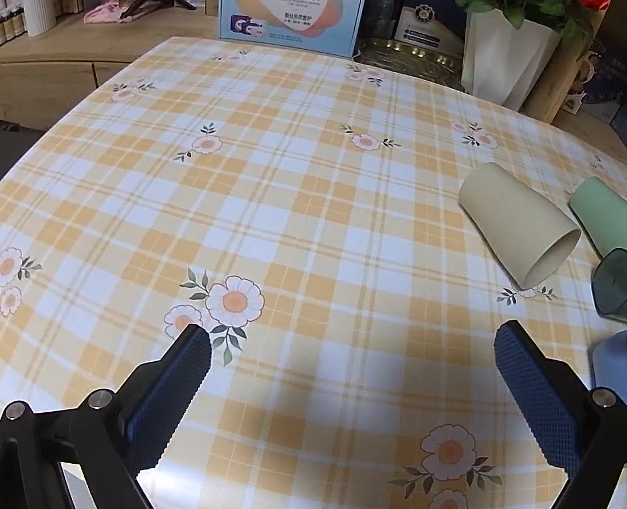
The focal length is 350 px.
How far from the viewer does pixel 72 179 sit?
0.936 feet

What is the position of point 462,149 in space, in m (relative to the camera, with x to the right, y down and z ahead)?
(0.178, -0.125, 0.385)

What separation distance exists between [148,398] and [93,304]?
0.612ft

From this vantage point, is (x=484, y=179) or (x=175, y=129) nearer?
(x=484, y=179)

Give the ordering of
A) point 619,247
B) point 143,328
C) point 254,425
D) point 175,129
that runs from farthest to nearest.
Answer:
point 175,129, point 619,247, point 143,328, point 254,425

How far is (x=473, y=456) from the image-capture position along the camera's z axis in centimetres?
18.4

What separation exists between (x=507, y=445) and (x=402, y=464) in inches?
3.02

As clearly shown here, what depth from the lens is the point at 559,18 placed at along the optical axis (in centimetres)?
32.0

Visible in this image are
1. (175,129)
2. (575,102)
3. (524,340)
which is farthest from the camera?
(575,102)

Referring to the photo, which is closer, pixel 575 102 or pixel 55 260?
pixel 55 260

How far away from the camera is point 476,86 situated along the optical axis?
51.1 cm

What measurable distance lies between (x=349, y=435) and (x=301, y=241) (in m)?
0.149

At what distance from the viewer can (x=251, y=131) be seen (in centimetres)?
35.4

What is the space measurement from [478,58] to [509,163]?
225mm

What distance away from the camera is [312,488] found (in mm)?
170

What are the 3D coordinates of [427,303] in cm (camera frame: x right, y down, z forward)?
(8.4, 3.8, 25.2)

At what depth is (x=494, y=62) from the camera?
1.475 ft

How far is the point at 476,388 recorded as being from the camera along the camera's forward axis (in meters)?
0.214

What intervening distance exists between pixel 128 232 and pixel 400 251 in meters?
0.223

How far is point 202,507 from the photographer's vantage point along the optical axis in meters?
0.155

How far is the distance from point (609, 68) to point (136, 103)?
988 millimetres

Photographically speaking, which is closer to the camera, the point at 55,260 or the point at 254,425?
the point at 254,425

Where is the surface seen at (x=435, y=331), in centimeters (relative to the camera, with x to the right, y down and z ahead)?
(8.6, 5.7, 23.9)
